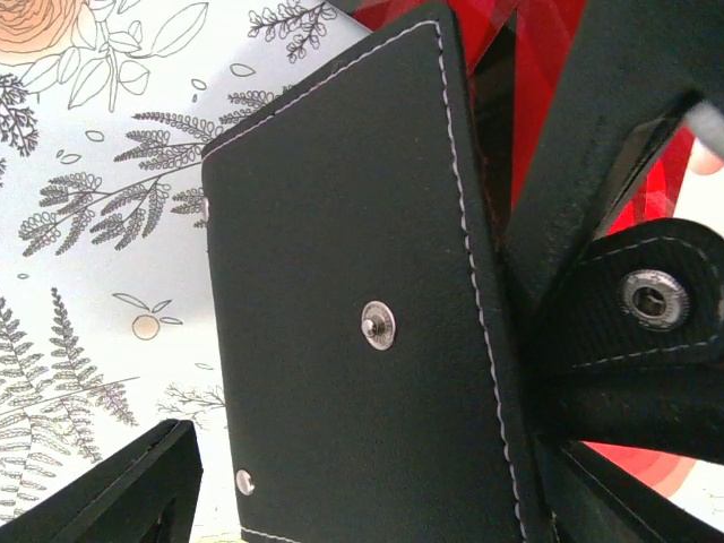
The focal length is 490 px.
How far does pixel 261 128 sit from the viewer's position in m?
0.109

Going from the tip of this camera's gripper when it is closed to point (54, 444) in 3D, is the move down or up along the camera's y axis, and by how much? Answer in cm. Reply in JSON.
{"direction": "down", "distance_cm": 2.2}

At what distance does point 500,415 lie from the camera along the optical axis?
77 mm

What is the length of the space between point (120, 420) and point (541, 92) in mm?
160

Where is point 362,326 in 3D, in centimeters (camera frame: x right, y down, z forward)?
(0.0, 1.0, 9.4)

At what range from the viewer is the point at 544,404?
0.270ft

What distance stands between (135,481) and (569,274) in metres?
0.071

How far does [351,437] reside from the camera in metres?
0.098

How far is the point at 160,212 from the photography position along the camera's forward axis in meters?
0.143

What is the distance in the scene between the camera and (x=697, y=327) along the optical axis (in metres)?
0.067

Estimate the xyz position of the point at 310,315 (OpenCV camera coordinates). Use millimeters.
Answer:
(-11, 9, 104)

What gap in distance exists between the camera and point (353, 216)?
0.306 feet

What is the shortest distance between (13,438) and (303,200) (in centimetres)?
13.3

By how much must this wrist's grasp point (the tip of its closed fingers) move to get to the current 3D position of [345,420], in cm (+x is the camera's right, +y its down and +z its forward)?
(-0.3, -0.4, 0.3)

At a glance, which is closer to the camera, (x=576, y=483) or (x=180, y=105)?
(x=576, y=483)

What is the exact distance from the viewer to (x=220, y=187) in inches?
4.83

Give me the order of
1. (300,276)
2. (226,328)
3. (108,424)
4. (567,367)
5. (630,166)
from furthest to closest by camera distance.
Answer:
(108,424)
(226,328)
(300,276)
(567,367)
(630,166)

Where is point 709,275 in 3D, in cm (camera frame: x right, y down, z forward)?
(4.5, 0.1, 6.4)

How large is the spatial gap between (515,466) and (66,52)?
156mm

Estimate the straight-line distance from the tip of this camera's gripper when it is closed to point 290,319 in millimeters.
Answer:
31

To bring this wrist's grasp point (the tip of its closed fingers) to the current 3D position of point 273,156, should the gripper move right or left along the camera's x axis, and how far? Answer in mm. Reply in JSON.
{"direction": "left", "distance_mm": 19}

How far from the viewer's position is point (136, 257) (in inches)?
5.72

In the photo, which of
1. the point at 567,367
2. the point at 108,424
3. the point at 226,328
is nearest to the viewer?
the point at 567,367

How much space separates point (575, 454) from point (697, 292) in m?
0.030

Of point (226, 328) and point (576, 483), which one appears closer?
point (576, 483)

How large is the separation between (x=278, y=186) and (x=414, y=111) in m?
0.038

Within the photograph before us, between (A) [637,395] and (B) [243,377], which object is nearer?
(A) [637,395]
